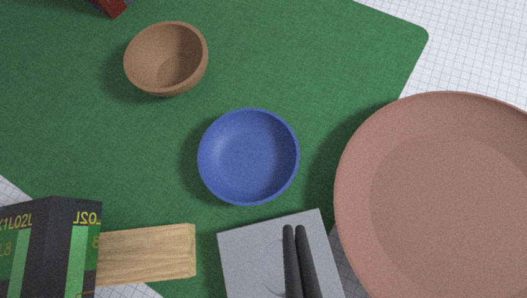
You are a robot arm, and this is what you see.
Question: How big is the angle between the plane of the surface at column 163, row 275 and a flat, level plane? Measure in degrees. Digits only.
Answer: 0

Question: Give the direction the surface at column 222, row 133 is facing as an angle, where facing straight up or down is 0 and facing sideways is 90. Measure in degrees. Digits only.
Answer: 45

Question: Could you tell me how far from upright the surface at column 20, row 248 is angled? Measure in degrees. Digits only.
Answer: 73

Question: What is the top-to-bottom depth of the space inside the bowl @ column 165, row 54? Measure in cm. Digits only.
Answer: 3.1

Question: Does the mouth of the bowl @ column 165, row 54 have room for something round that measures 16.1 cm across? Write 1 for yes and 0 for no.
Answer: 0

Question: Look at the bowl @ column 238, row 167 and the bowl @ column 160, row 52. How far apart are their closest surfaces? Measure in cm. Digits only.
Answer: 4.2

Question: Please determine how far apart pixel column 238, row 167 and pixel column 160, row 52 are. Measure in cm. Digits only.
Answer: 15.6

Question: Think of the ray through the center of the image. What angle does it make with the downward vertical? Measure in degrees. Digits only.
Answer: 19

